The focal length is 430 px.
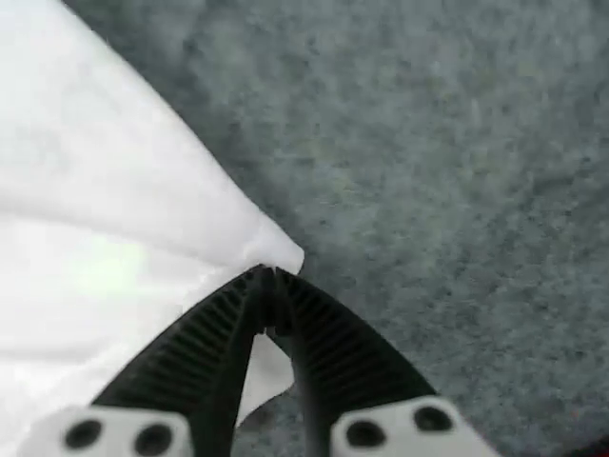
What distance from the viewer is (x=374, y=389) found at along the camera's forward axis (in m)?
0.086

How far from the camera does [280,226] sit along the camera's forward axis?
0.132 meters

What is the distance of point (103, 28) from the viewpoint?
111mm

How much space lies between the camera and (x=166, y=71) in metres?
0.116

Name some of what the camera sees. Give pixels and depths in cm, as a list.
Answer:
- white shirt (114, 190): 12.0 cm

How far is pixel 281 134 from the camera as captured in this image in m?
0.122

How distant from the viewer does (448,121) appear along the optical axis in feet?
0.401

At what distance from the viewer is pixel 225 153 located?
12.3cm

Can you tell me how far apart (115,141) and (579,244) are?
14.2 cm

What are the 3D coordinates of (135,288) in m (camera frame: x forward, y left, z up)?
(0.132, 0.050, -0.020)

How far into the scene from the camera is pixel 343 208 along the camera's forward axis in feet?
0.430

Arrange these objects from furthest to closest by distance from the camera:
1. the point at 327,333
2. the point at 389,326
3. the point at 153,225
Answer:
1. the point at 389,326
2. the point at 153,225
3. the point at 327,333

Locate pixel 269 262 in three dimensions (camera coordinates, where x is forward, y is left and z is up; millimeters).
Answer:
(131, 9, -12)

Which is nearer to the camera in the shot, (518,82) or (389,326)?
(518,82)

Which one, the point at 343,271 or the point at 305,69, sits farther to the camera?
the point at 343,271

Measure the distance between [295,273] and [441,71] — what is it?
0.072 meters

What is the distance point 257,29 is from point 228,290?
0.069 metres

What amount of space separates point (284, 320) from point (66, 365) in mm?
77
